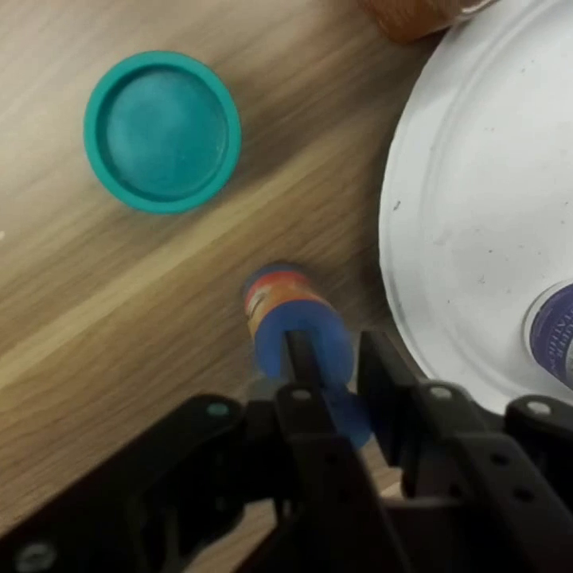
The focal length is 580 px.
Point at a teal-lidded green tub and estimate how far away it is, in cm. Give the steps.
Pixel: (162, 132)
Edge pixels: (104, 75), (219, 190)
Size in the image = sqrt((219 - 104)^2 + (190 - 75)^2) = 163 px
Actual size ≈ 5.0 cm
Distance from the camera = focal length * actual size / size in the image = 580 * 5.0 / 163 = 17.8 cm
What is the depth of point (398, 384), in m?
0.137
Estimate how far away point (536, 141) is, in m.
0.238
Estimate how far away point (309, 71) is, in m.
0.232
